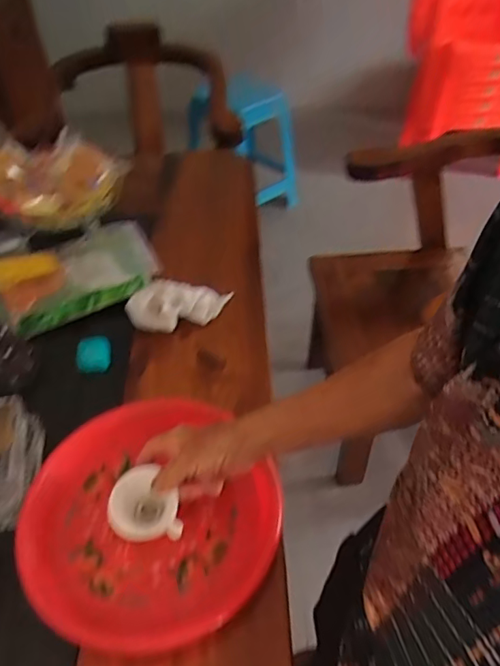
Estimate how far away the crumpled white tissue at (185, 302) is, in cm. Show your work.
Edges: (128, 300), (217, 317)
True size ≈ 12.7 cm
Size in pixels = √((217 - 128)² + (317 - 300)²) = 91 px
Focal length ≈ 530 px
Depth = focal length · true size / size in pixels = 530 · 12.7 / 91 = 74.0 cm
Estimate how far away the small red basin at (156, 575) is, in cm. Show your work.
Edges: (17, 523), (282, 523)
True size ≈ 26.6 cm
Size in pixels = 282 - 17 = 265 px
Depth = focal length · true size / size in pixels = 530 · 26.6 / 265 = 53.2 cm
